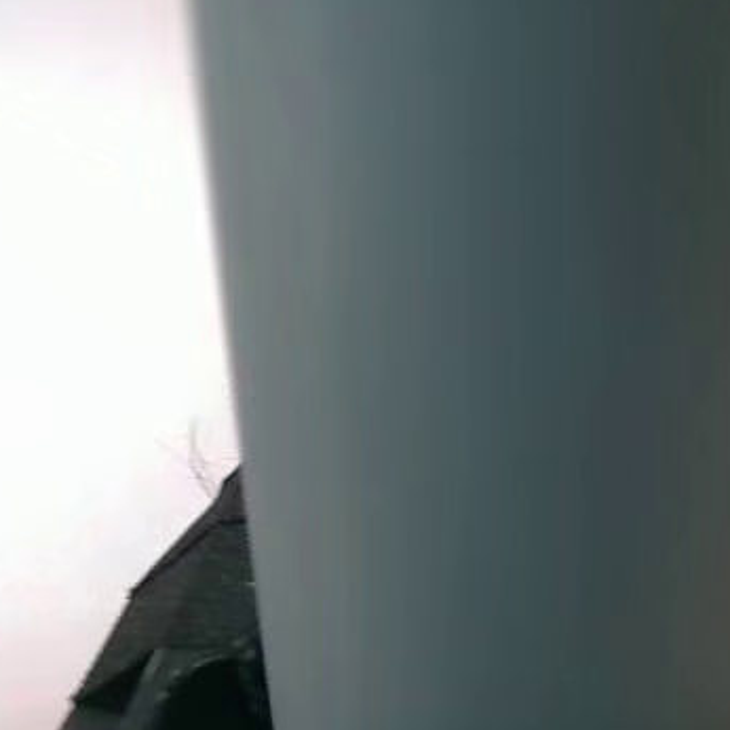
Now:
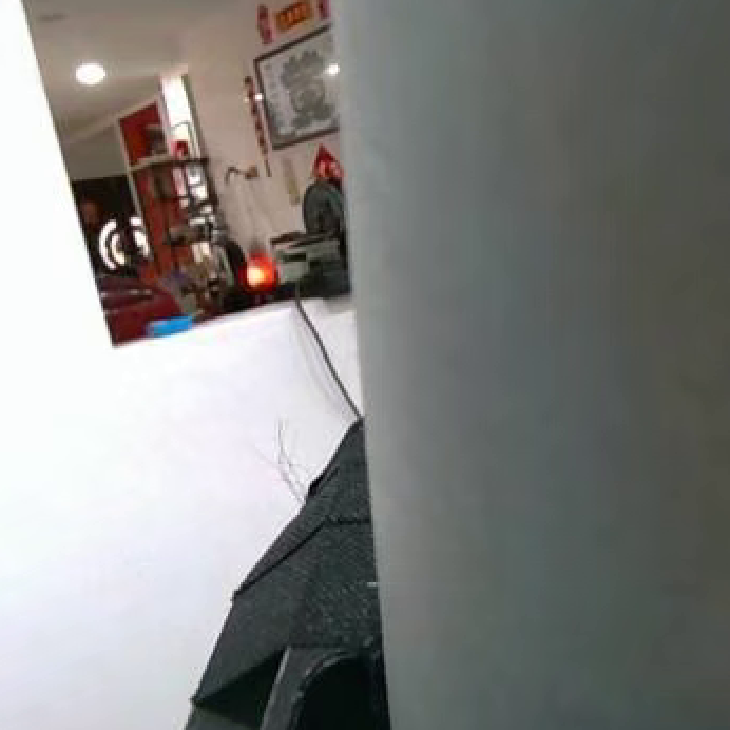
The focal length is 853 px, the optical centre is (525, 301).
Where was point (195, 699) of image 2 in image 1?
on the gripper
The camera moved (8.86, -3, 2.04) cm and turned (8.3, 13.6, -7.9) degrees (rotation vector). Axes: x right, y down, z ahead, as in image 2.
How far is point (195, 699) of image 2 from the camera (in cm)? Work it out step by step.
In image 1: it moves with the camera, so can't triangulate
Depth ≈ 6.4 cm
